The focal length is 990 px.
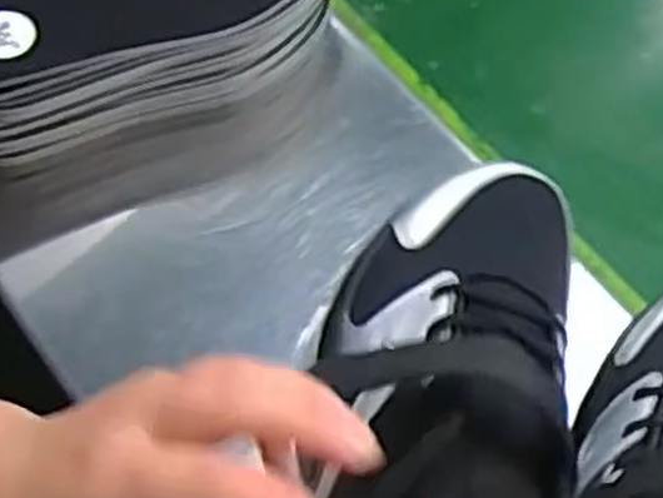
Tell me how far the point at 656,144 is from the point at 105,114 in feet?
1.008

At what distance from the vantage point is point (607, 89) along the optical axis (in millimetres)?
578

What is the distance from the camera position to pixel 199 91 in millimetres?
508

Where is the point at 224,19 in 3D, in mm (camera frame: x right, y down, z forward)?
(-50, -108, 464)

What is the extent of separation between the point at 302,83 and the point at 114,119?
106 millimetres

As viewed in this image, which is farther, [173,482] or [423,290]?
[423,290]

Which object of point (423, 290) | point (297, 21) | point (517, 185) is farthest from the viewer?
point (297, 21)

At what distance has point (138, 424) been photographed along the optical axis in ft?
0.988

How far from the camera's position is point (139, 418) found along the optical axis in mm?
303

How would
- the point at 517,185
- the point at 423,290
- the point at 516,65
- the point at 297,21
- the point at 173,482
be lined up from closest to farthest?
the point at 173,482
the point at 423,290
the point at 517,185
the point at 297,21
the point at 516,65

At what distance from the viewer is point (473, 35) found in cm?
59.6

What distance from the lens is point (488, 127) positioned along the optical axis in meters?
0.567

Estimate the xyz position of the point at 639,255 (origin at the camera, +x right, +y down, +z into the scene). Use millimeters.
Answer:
(166, 4, 530)

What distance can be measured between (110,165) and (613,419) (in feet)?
0.947

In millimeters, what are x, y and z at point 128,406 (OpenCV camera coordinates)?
(-63, 48, 310)

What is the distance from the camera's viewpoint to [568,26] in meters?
0.602

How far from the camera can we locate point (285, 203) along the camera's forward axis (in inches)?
20.04

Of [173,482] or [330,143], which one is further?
[330,143]

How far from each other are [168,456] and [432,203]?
7.33 inches

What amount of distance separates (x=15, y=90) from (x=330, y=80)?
0.574 feet

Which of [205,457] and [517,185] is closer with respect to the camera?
[205,457]

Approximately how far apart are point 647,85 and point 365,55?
0.558 ft

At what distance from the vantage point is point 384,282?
41.8 centimetres
